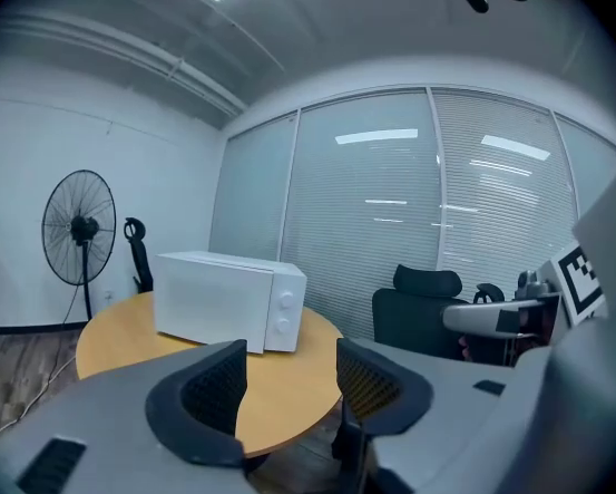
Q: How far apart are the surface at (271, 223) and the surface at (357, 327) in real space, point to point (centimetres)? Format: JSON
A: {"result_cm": 102.7}
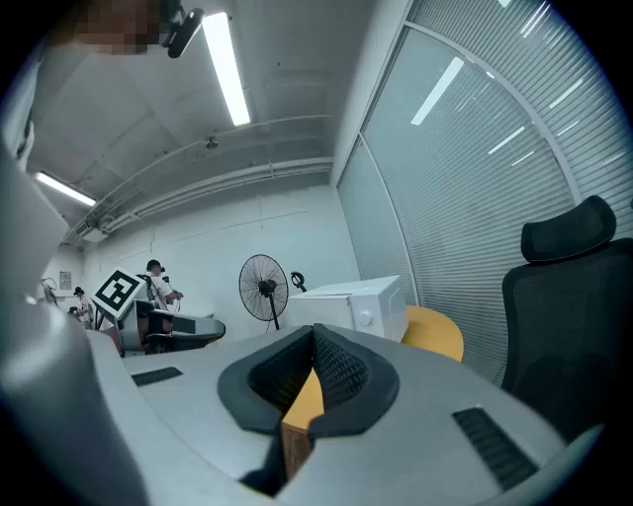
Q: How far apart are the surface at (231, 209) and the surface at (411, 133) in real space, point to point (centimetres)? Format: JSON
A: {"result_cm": 270.1}
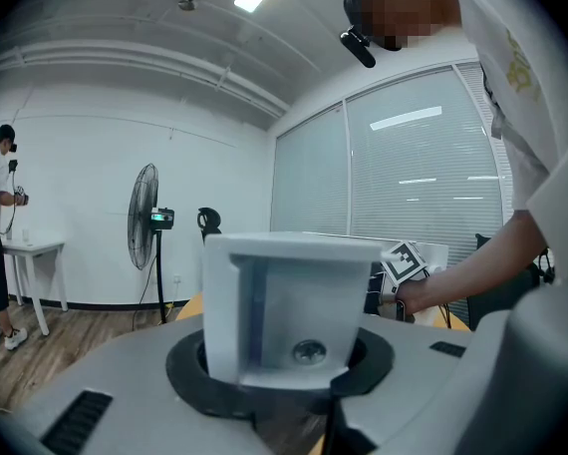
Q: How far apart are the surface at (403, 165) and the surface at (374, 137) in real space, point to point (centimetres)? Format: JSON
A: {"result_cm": 34.9}
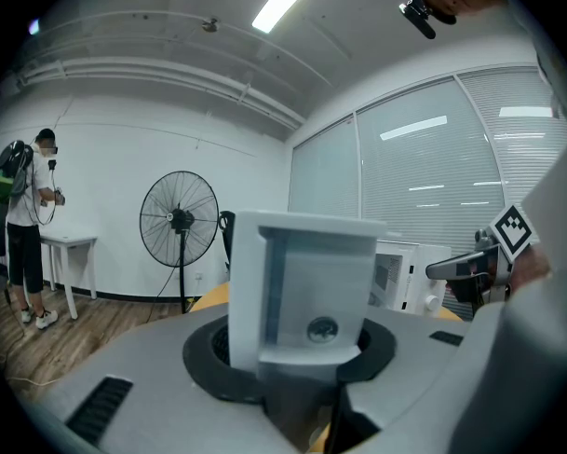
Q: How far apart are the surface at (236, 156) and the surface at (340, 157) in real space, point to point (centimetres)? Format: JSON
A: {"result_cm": 139.2}
